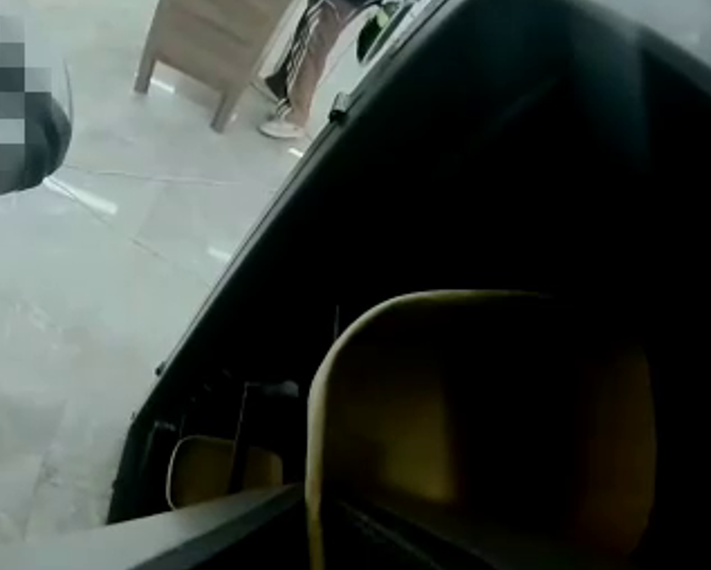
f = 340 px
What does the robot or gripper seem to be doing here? Possibly reaching into a dark bin
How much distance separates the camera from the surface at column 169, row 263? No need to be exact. 40 inches.
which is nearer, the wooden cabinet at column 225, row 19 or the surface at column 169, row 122 The wooden cabinet at column 225, row 19.
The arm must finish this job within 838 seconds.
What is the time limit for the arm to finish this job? 838 seconds
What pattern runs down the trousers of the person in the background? Light stripes run down the side of the trouser leg.
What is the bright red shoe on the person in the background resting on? The shoe is white or pale rather than bright red, and it rests on the pale floor.
